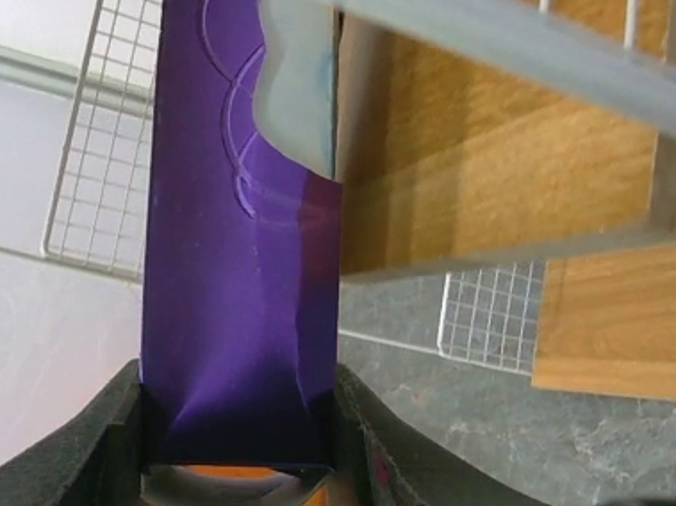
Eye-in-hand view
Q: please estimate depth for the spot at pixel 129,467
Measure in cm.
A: 9.8 centimeters.
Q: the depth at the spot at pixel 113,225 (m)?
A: 0.801 meters.
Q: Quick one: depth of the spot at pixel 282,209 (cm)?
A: 12.9 centimeters.
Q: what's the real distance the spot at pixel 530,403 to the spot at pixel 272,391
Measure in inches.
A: 14.8 inches.
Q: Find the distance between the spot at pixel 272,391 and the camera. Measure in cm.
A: 12.3 centimeters.
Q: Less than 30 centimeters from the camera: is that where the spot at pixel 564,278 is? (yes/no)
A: No.
